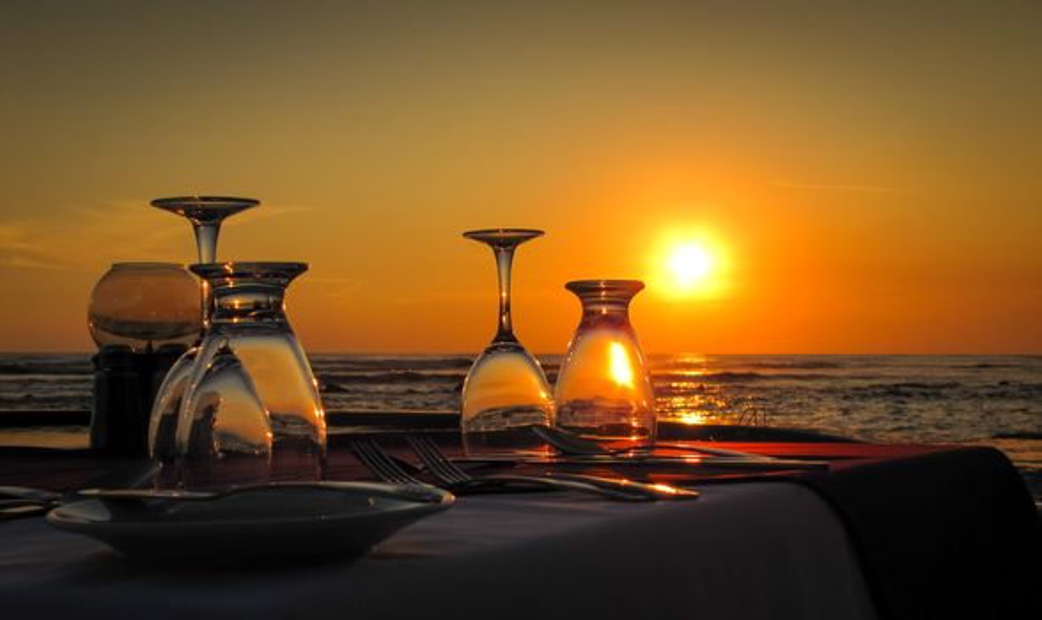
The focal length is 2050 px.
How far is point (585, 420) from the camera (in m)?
1.35
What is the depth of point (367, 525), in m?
0.80
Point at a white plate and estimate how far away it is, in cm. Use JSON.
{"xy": [252, 521], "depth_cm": 78.8}
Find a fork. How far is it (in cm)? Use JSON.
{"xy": [475, 486], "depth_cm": 105.9}
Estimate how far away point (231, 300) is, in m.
1.05
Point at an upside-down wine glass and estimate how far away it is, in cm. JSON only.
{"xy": [206, 250], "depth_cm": 130.7}
